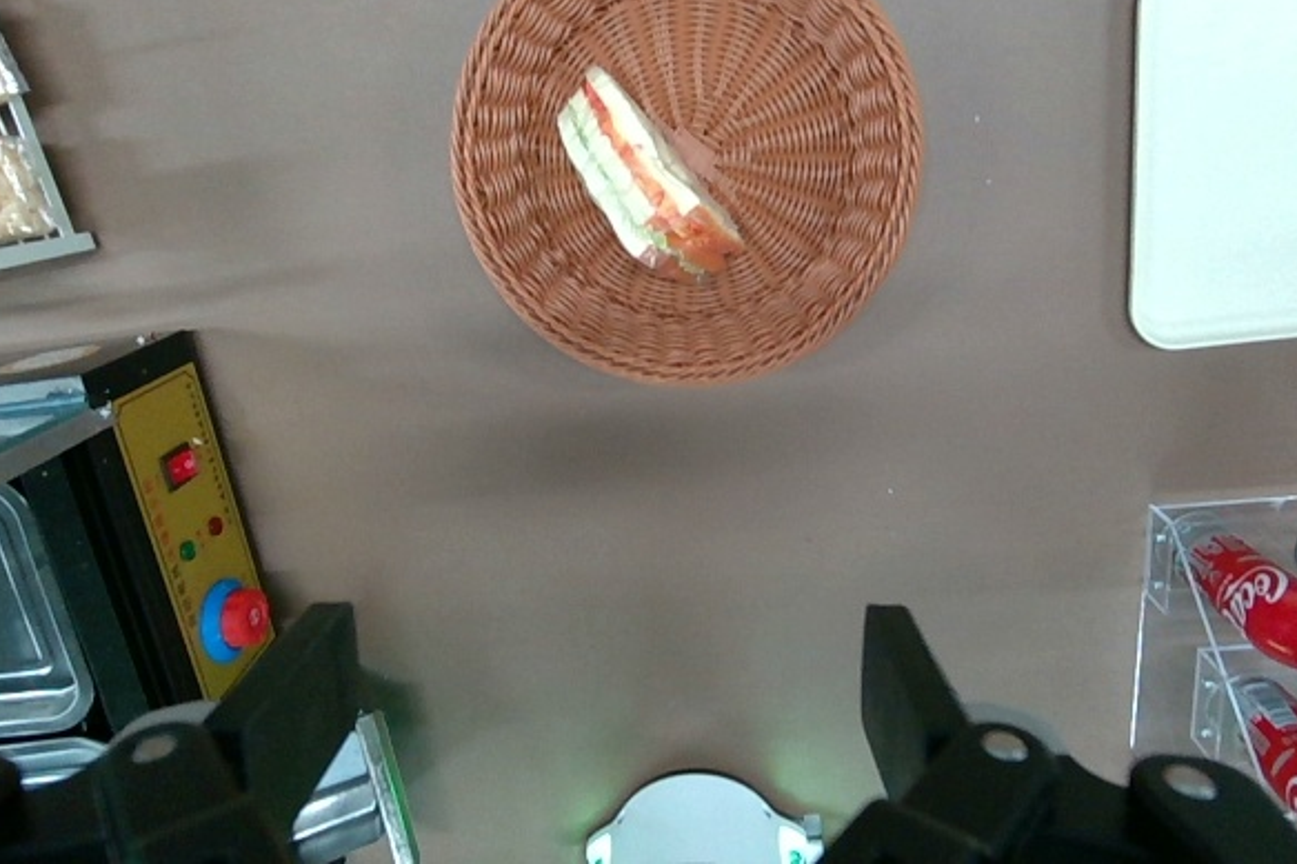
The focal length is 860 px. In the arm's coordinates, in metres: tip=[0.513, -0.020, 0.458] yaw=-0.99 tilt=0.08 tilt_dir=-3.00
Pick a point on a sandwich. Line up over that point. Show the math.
Sandwich: at (642, 176)
Where the gripper would land: (681, 266)
Offset right in the image ≈ -0.019 m
Offset up in the image ≈ 0.065 m
Image right, in the arm's axes = (cos(yaw), sin(yaw)) = (cos(-0.99), sin(-0.99)) = (0.549, -0.836)
Image up, in the arm's axes = (-sin(yaw), cos(yaw)) = (0.836, 0.549)
Move = offset right × image right + offset up × image up = -0.019 × (0.549, -0.836) + 0.065 × (0.836, 0.549) = (0.044, 0.052) m
New position = tip + move = (0.513, -0.020) + (0.044, 0.052) = (0.557, 0.032) m
Length of the move = √(0.044² + 0.052²) = 0.068 m
Lined up already (within 0.02 m)? 0.068 ≥ 0.02, so no
